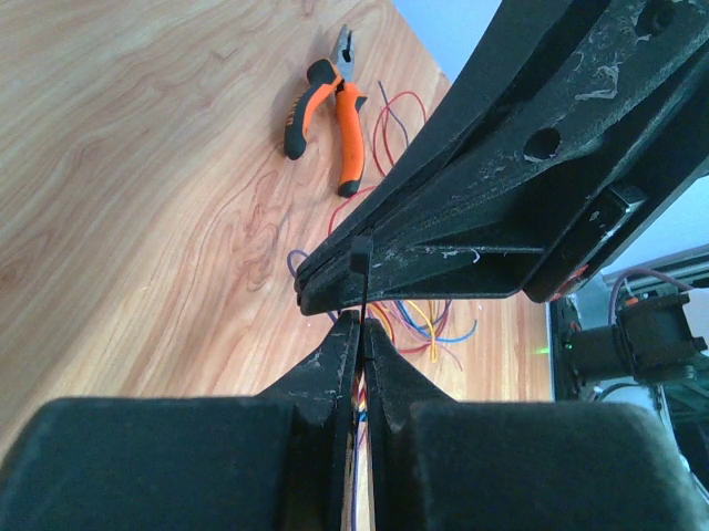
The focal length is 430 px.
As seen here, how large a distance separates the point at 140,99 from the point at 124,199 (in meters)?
0.058

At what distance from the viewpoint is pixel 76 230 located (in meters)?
0.172

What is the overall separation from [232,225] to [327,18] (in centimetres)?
24.3

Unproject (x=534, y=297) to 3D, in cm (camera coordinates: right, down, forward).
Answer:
(6.3, 1.0, 15.8)

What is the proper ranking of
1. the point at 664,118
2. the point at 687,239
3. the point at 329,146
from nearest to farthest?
the point at 664,118
the point at 329,146
the point at 687,239

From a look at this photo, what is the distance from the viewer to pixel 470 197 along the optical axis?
0.371 ft

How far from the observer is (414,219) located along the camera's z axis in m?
0.119

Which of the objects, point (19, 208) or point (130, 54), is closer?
point (19, 208)

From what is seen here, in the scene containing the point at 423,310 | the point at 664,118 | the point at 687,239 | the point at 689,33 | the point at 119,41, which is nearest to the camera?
the point at 689,33

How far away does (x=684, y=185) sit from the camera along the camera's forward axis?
0.120 meters

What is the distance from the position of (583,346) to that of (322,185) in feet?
1.220

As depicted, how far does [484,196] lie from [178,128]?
177 mm

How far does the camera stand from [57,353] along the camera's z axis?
0.505 ft

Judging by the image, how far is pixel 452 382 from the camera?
1.094ft

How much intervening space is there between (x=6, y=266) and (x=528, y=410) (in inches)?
7.16

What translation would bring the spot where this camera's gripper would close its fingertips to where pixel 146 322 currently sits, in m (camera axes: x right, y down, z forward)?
(-0.089, 0.004, 0.031)

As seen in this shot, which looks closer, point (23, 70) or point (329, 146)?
point (23, 70)

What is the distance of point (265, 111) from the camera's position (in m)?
0.276

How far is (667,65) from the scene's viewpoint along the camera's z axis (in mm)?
89

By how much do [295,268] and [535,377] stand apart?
0.318 m

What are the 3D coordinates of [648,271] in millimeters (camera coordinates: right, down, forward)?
(460, 3, 686)

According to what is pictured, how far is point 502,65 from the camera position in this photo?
11.1cm

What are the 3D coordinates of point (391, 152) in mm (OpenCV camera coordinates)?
(27, -103, 379)

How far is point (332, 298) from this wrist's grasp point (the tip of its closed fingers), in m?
0.022

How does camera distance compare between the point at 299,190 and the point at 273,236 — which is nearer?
the point at 273,236

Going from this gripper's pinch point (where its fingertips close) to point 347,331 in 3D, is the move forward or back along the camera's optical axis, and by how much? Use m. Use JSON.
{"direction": "back", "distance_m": 0.026}

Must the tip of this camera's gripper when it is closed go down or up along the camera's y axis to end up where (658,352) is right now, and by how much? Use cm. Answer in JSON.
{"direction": "down", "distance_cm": 6.5}
